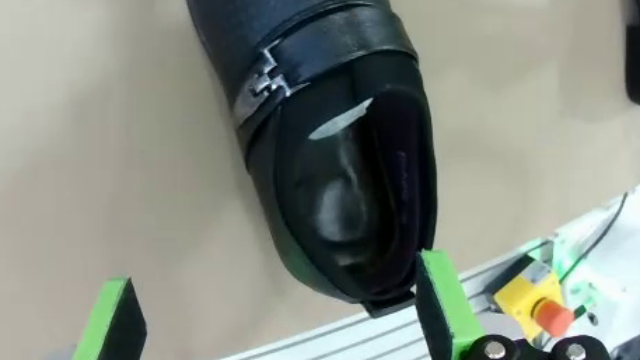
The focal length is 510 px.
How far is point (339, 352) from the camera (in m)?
0.51
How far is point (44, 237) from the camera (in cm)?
26.5
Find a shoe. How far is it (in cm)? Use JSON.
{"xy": [305, 44], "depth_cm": 20.0}
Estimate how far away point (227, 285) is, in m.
0.30
